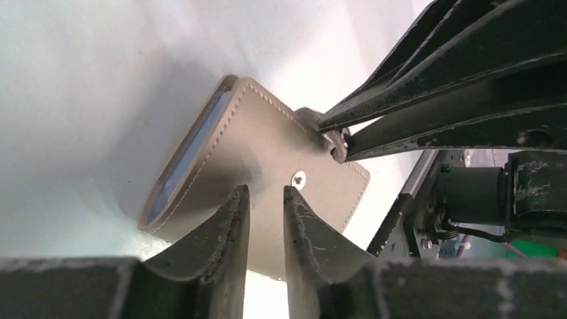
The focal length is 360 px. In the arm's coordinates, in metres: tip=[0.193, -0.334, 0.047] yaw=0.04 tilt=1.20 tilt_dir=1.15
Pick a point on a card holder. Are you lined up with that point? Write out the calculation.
Card holder: at (250, 145)
Where the gripper would land if lowered straight down: (204, 193)
Error right in the image ≈ -0.005 m, after correcting for the viewing angle (in raw pixels, the point is right of the landing spot)
Error up in the image ≈ 0.020 m
Image right, in the arm's axes = (cos(yaw), sin(yaw)) = (cos(0.04), sin(0.04)) = (0.999, 0.040)
Image up, in the arm's axes = (-sin(yaw), cos(yaw)) = (-0.040, 0.999)
Move = error right * image right + error up * image up = -0.005 * (0.999, 0.040) + 0.020 * (-0.040, 0.999) = (-0.006, 0.020) m
New position = tip + move = (0.193, -0.334) + (-0.006, 0.020) = (0.187, -0.314) m
Distance to move = sqrt((-0.006)^2 + 0.020^2) = 0.021 m
Lined up (within 0.02 m)? 0.021 >= 0.02, so no
